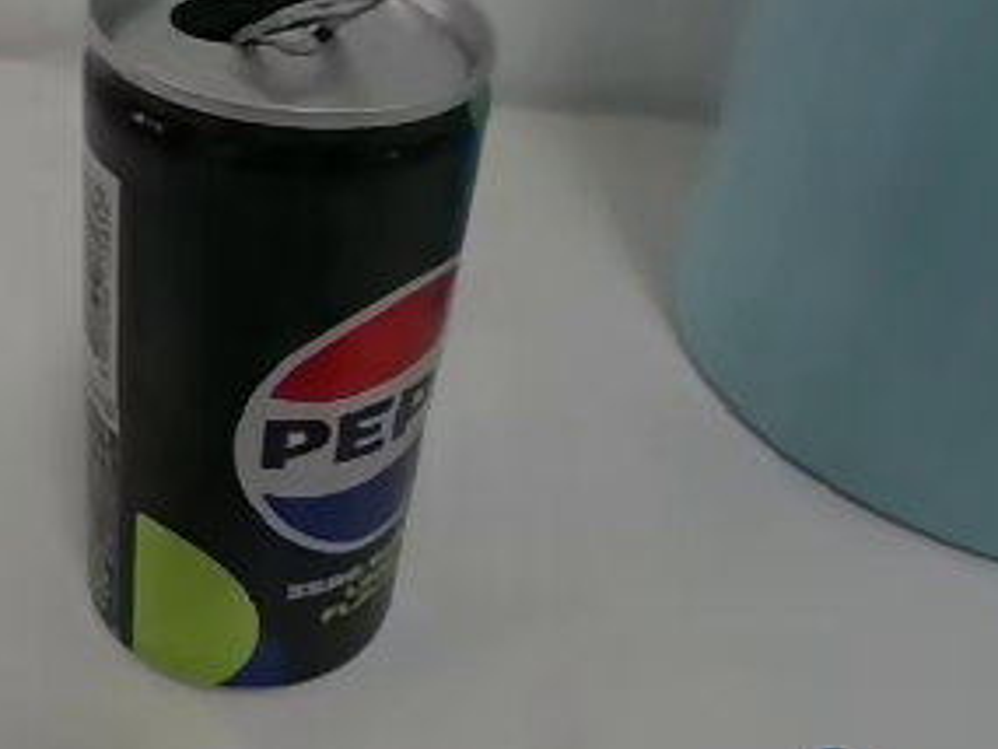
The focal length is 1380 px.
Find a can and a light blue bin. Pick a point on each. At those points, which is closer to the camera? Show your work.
Can: pixel (274, 194), depth: about 15.9 cm
Light blue bin: pixel (922, 218), depth: about 23.7 cm
Comparison: 15.9 < 23.7
Closer: can
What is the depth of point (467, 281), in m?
0.32
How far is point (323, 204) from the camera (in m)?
0.16
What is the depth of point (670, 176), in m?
0.37
